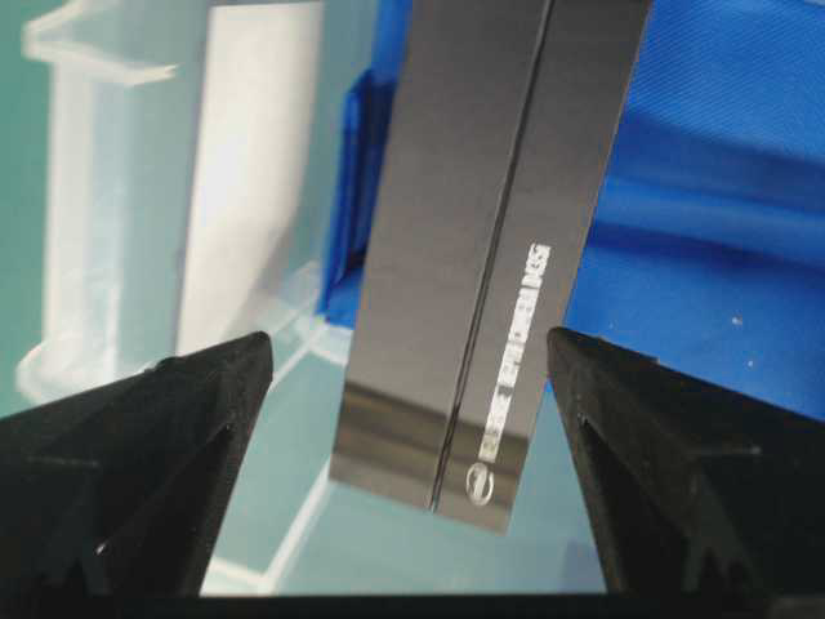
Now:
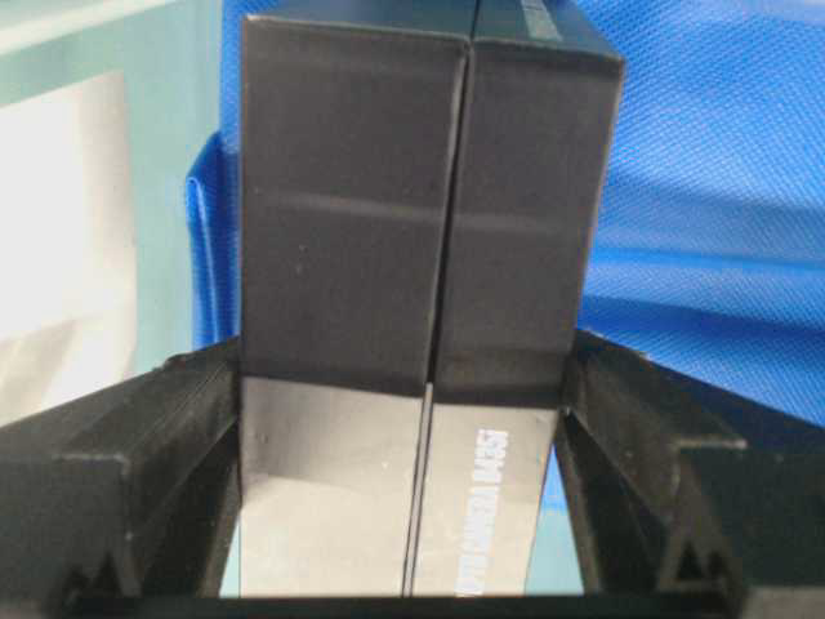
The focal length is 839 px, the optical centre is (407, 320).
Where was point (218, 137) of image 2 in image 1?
[369, 73]
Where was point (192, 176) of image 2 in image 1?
[351, 93]
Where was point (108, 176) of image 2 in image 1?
[302, 76]
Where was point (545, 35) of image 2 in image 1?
out of view
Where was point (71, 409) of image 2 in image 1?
on the gripper
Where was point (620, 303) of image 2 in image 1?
[660, 230]
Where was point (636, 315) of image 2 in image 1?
[671, 240]
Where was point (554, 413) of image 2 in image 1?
moved
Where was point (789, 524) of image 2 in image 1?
on the gripper
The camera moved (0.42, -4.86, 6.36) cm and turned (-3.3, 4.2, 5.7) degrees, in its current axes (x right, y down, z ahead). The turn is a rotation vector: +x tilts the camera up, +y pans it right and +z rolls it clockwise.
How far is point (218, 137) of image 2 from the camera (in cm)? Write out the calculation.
Same point in image 1: (369, 73)
Lens distortion: small
With the camera's turn undone = (369, 73) rotated by (3.3, -4.2, -5.7) degrees = (278, 26)
Disparity in y = 26 − 137 = -111 px
Pixels from centre = 26 − 320 = -294 px
Depth = (focal length × move down − pixels from centre × move ahead) / disparity = (839 × (-4.86) − (-294) × 6.36) / (-111) = (-4077.54 − (-1869.84)) / (-111) = -2207.7 / (-111) = 19.9 cm
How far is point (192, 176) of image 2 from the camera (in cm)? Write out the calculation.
Same point in image 1: (351, 93)
Lens distortion: small
With the camera's turn undone = (351, 93) rotated by (3.3, -4.2, -5.7) degrees = (262, 48)
Disparity in y = 48 − 176 = -128 px
Pixels from centre = 48 − 320 = -272 px
Depth = (focal length × move down − pixels from centre × move ahead) / disparity = (839 × (-4.86) − (-272) × 6.36) / (-128) = (-4077.54 − (-1729.92)) / (-128) = -2347.62 / (-128) = 18.3 cm
